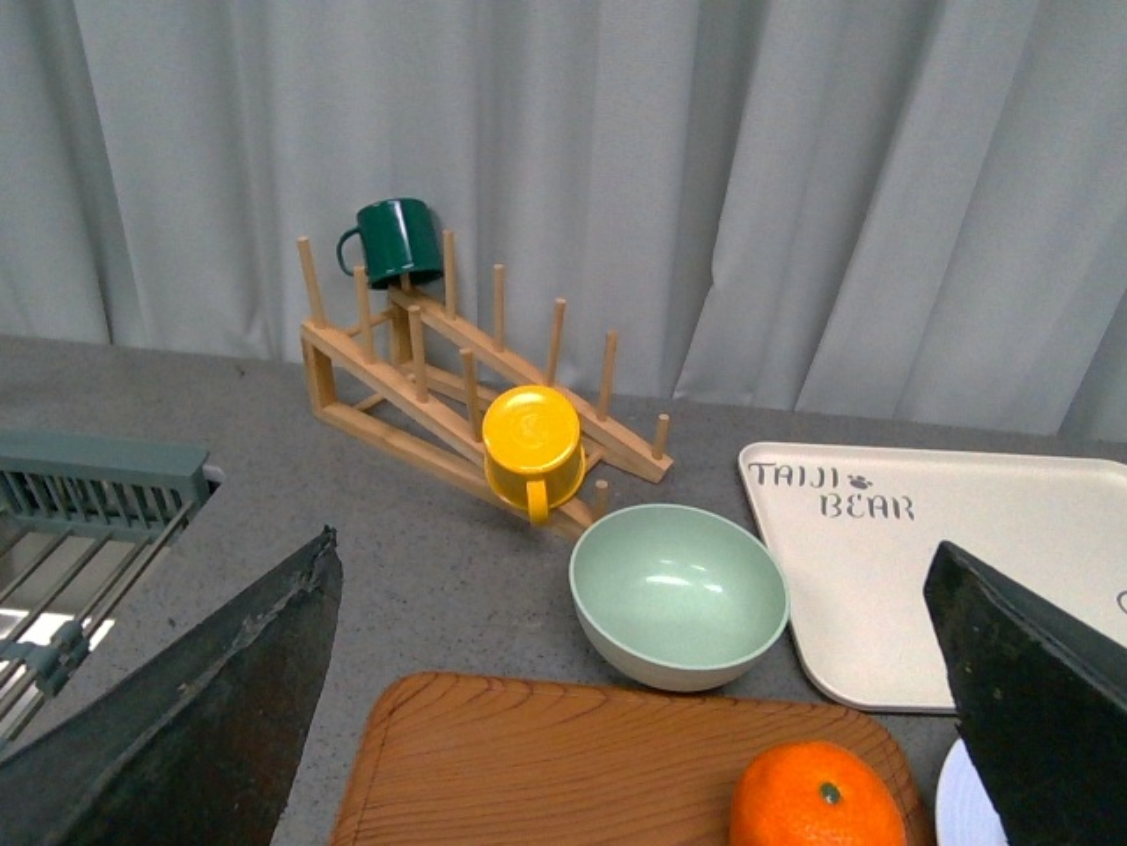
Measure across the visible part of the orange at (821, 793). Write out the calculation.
True span ≈ 6.8 cm
Endpoints: (735, 793), (890, 793)
Apparent span = 890 − 735 = 155 px
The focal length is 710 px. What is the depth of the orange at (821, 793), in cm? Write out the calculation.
Distance from the camera = focal length × true span ÷ apparent span = 710 × 6.8 ÷ 155 = 31.1 cm
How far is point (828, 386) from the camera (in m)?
0.71
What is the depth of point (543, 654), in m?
0.45
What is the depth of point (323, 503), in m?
0.56
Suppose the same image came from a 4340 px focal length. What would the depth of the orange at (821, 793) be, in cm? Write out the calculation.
Distance from the camera = focal length × true span ÷ apparent span = 4340 × 6.8 ÷ 155 = 190.4 cm
